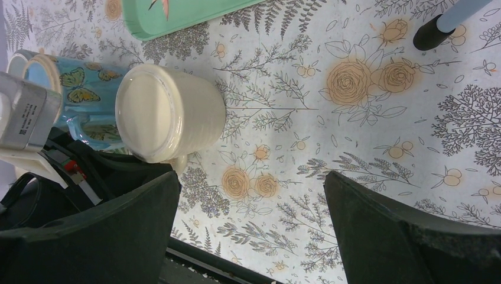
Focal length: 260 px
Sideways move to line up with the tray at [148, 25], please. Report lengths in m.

0.144 meters to the left

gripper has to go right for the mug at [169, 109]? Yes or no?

no

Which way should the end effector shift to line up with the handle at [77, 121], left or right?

left

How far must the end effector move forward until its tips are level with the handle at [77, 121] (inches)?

roughly 5.3 inches

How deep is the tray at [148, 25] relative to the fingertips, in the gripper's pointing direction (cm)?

roughly 27.0 centimeters

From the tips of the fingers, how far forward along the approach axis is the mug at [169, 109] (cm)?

roughly 10.1 centimeters

